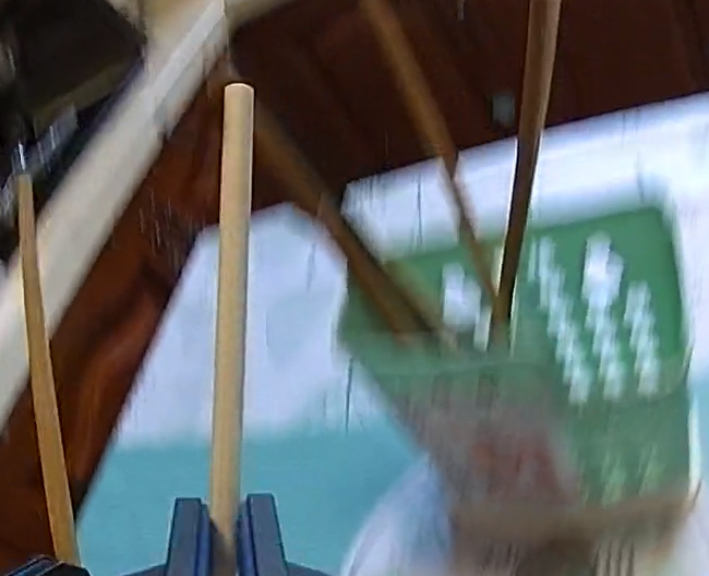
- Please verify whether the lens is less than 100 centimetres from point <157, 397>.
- Yes.
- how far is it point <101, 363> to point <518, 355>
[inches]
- About 22.5 inches.
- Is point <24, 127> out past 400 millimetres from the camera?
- Yes.
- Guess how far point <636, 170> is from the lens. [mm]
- About 430 millimetres.
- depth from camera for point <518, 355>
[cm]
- About 22.4 centimetres.
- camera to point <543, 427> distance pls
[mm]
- About 250 millimetres.
